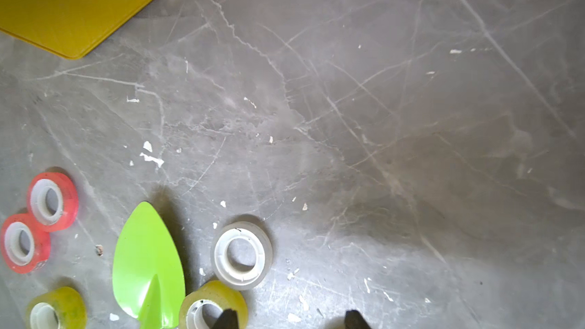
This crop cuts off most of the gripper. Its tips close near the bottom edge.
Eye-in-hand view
(1) Quick sanity check: is the yellow roll at pixel column 55, row 322 closer than 0.2 m to the end effector tips? Reply YES or NO.
Solution: NO
(2) How much do the fingers need to go left or right to get in line with the bright green plastic trowel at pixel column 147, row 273? Report lengths in meters. No need to be exact.
Solution: 0.12 m left
(3) Give me the range from the camera to the smaller stored roll at pixel column 53, row 189. Report lengths in meters. No need to be exact.
Solution: 0.22 m
(4) Which way is the smaller stored roll at pixel column 53, row 189 from the fingertips, left or right, and how far? Report lengths in meters. No need to be exact.
Solution: 0.22 m left
(5) Forward distance along the gripper's pointing direction, fingertips to the bright green plastic trowel? Report lengths in meters. No need to be exact.
Solution: 0.08 m
